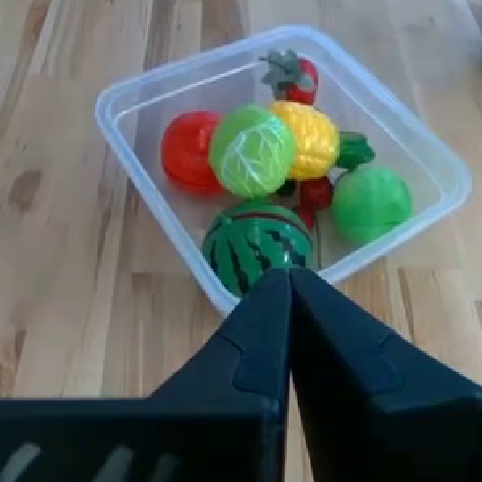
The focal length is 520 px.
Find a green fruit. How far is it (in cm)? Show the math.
Pixel: (253, 141)
Endpoints: (231, 192), (270, 113)
Size in the image = sqrt((270 - 231)^2 + (192 - 113)^2) = 88 px
Actual size ≈ 5.0 cm
Distance from the camera = focal length * actual size / size in the image = 520 * 5.0 / 88 = 29.5 cm
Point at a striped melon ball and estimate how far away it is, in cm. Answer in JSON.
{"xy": [257, 239], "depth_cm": 27.5}
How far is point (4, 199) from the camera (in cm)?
35.3
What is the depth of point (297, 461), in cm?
27.8
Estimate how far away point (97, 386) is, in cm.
28.7
